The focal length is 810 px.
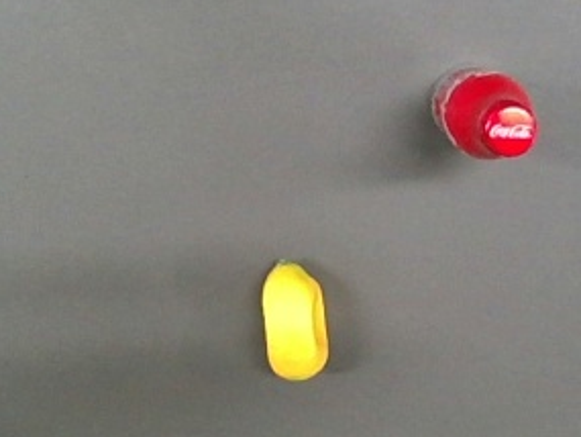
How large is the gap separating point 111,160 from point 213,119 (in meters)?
0.079

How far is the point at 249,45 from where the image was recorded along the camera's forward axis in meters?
0.566

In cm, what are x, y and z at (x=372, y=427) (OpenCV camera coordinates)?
(6.4, 16.3, 62.9)

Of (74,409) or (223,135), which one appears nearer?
(223,135)

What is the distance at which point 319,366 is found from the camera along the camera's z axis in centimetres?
57.9

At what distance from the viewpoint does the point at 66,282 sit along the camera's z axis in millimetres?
616

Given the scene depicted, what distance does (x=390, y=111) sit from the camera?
570mm

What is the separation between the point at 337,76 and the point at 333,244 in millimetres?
122

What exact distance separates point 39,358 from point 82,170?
0.491ft

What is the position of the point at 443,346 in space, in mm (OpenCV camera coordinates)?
(116, 97, 610)

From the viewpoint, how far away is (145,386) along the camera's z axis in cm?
63.4

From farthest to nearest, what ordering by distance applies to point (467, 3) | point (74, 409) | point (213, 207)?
1. point (74, 409)
2. point (213, 207)
3. point (467, 3)

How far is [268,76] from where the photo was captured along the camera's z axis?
22.44 inches

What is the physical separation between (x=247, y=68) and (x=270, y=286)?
153mm

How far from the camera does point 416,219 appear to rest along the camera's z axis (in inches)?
23.12

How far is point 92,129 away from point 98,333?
15.4 cm

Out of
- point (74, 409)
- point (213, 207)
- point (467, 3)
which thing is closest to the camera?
point (467, 3)

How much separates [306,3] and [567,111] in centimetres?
20.0

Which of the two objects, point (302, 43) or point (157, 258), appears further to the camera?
point (157, 258)

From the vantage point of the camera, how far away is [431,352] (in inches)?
24.08

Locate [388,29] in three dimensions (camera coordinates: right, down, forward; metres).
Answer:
(0.068, -0.131, 0.557)

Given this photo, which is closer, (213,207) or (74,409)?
(213,207)

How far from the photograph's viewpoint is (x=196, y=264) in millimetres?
606
